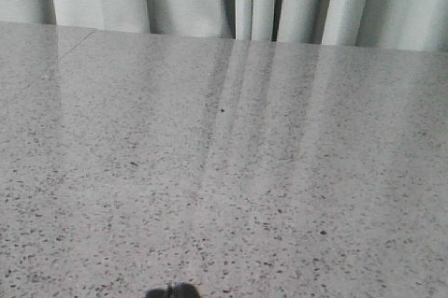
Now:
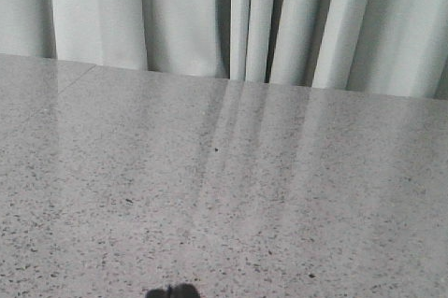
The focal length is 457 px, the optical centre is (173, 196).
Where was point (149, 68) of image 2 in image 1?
[151, 31]
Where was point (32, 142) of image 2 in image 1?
[33, 108]
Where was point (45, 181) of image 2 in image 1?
[48, 147]
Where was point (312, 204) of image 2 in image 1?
[323, 161]
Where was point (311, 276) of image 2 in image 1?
[323, 232]
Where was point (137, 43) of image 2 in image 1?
[138, 5]
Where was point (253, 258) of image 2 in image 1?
[263, 217]
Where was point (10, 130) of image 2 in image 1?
[11, 97]
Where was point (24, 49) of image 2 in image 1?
[23, 16]
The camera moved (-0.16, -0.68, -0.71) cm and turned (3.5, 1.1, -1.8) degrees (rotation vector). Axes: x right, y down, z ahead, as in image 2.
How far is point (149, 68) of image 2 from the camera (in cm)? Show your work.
In image 1: (151, 31)
Lens distortion: small
Corrected for the turn = (151, 31) rotated by (-3.5, -1.1, 1.8) degrees = (147, 61)
Parallax in y = 61 - 68 = -7 px, too small to triangulate
Estimated depth ≈ 68.0 cm
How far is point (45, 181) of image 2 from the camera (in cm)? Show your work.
In image 1: (48, 147)
Lens distortion: small
Corrected for the turn = (48, 147) rotated by (-3.5, -1.1, 1.8) degrees = (40, 171)
Parallax in y = 171 - 181 = -10 px
Pixels from centre = 171 - 196 = -25 px
Depth = (focal length * move down - pixels from centre * move ahead) / parallax = (457 * (-0.68) - (-25) * (-0.71)) / (-10) = (-310.76 - 17.75) / (-10) = -328.51 / (-10) = 32.9 cm
